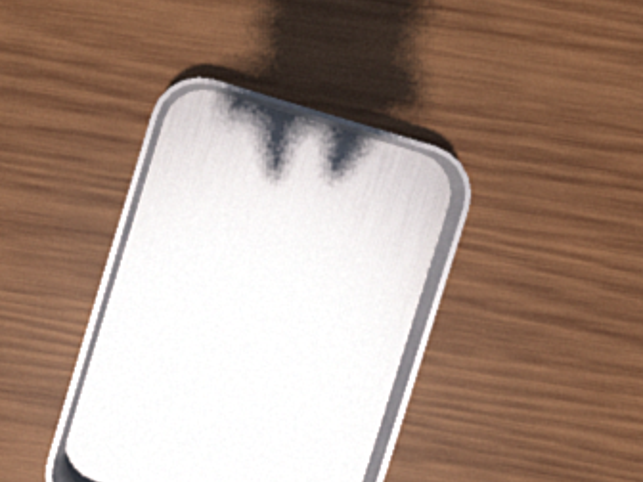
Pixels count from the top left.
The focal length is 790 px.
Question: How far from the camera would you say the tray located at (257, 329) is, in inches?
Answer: About 16.3 in

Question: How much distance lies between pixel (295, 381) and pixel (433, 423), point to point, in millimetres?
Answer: About 76 mm

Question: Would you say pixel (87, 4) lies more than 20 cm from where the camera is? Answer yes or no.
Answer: Yes

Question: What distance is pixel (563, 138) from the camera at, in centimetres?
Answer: About 42.2 cm

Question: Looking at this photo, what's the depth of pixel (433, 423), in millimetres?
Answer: About 428 mm

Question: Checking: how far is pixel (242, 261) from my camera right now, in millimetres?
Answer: About 410 mm

